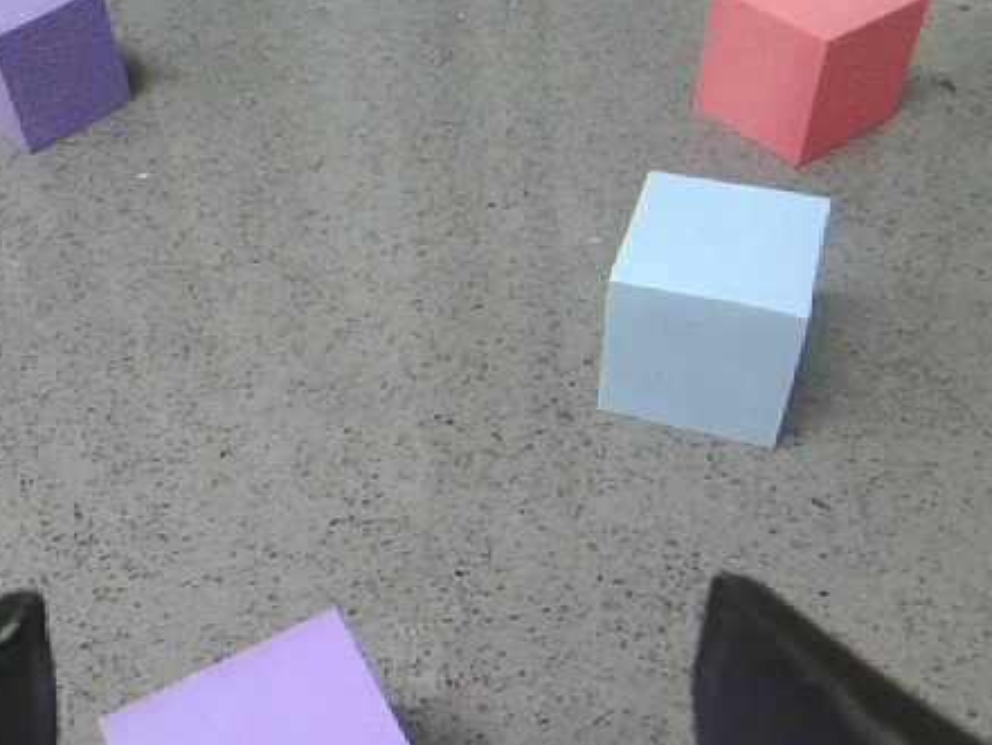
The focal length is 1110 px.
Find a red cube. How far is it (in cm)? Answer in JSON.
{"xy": [813, 30], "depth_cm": 44.0}
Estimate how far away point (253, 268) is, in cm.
45.5
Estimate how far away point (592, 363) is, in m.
0.404
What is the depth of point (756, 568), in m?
0.339
